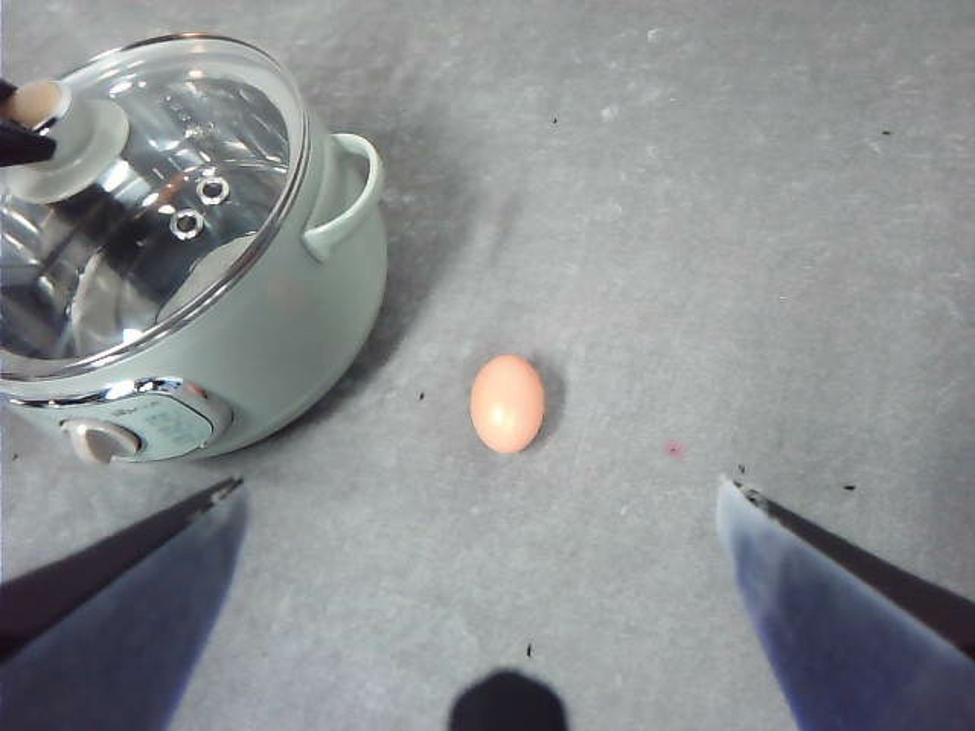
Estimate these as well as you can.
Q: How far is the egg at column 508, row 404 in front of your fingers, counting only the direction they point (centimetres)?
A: Around 24.1 centimetres.
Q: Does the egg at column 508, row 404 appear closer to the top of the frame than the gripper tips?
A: Yep.
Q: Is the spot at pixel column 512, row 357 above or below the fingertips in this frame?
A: Above.
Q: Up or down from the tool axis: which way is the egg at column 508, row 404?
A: Down.
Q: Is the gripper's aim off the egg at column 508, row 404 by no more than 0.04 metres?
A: Nope.
